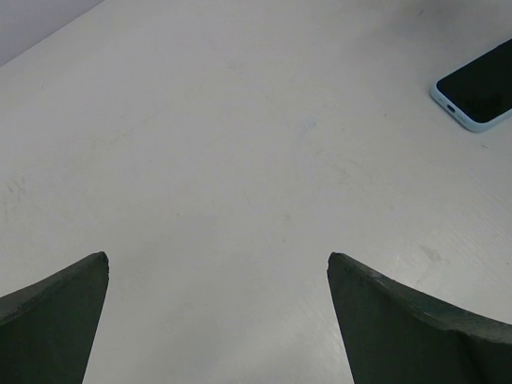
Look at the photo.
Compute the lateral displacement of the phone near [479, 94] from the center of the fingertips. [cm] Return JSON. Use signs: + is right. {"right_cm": 27.0}
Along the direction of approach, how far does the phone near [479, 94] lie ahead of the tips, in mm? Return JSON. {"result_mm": 259}
